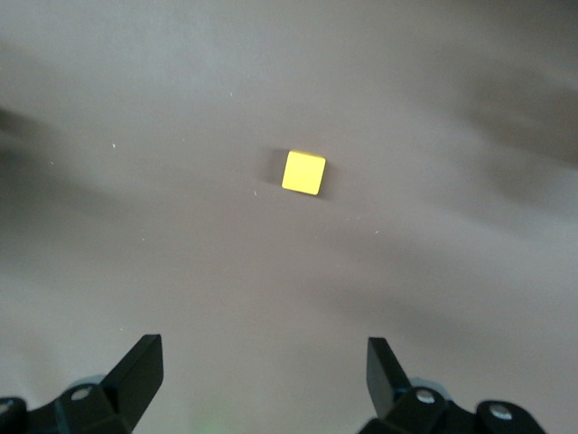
50 cm forward along the gripper axis — would that still leave it short of the block @ (304,173)? True or false? false
How far apart sideways are the gripper tips and the block @ (304,173), and in what direction? Tell me briefly. For the block @ (304,173): 3.2 cm right.
What is the up/down distance the TCP must travel in the tool frame to align with the block @ (304,173)? Answer in a sentence. You need 8.4 cm up.
